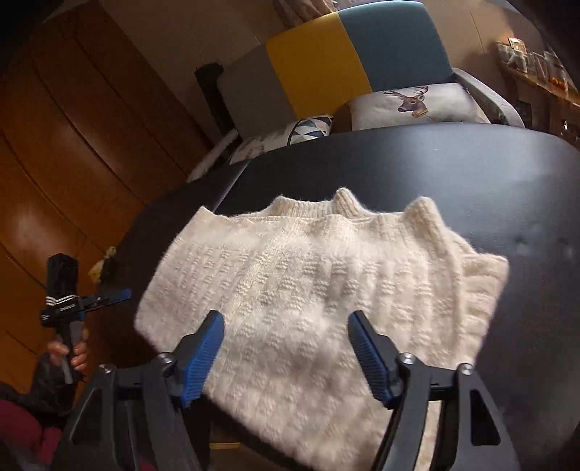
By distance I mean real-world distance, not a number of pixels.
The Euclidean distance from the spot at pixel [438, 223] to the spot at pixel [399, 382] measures 16.5 centimeters.
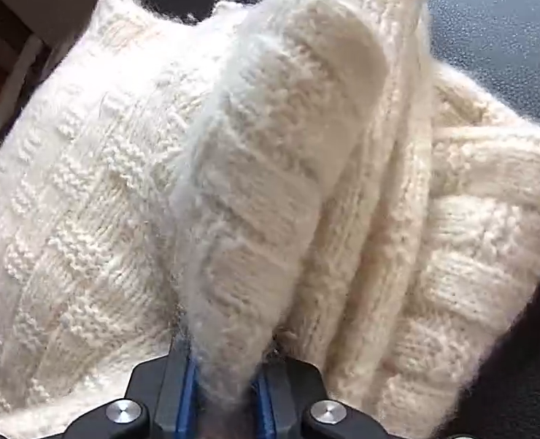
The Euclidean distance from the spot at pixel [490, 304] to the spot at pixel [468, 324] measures 0.8 centimeters.
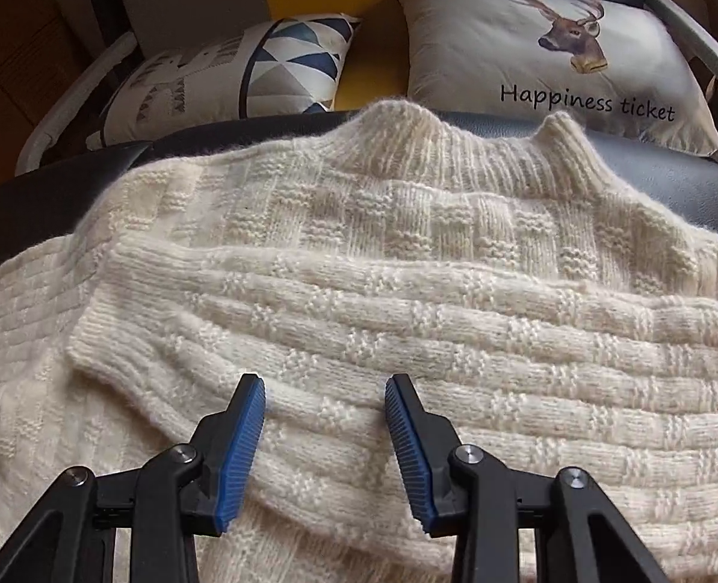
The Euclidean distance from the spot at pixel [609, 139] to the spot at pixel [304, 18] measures 58.3 centimeters.
